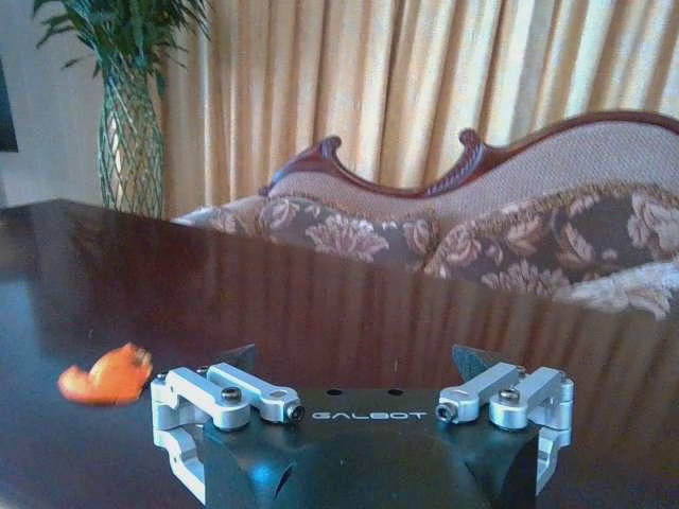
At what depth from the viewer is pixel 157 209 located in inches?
85.49

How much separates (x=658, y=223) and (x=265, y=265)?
4.002 feet

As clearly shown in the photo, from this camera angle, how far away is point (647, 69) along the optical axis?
1.765 m

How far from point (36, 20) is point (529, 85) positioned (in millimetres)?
2583

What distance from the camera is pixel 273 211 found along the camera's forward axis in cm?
164.3

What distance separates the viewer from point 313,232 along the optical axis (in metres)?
1.593

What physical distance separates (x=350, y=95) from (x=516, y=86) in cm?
82.8

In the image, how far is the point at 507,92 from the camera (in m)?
1.913

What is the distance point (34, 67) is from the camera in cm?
229.6

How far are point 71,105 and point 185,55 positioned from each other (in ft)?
2.543

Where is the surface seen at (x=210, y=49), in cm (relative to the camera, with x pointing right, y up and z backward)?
(-72.9, 121.9, -241.5)

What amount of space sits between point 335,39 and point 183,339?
2182mm

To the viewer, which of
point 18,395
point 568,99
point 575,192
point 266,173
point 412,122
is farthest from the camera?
point 266,173

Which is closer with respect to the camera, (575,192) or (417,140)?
(575,192)

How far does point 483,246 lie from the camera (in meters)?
1.378

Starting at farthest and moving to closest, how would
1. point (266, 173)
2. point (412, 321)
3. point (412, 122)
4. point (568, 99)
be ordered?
1. point (266, 173)
2. point (412, 122)
3. point (568, 99)
4. point (412, 321)

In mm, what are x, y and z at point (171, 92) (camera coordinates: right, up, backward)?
(-1025, 1030, -2583)

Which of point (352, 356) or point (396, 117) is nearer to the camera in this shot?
point (352, 356)

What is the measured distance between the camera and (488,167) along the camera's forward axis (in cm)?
159.5

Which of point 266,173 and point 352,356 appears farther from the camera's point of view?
point 266,173

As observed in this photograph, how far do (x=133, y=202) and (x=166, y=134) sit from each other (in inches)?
27.28

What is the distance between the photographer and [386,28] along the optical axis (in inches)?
80.51

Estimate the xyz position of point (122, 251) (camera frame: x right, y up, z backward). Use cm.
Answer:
(-28.9, 0.7, -56.1)
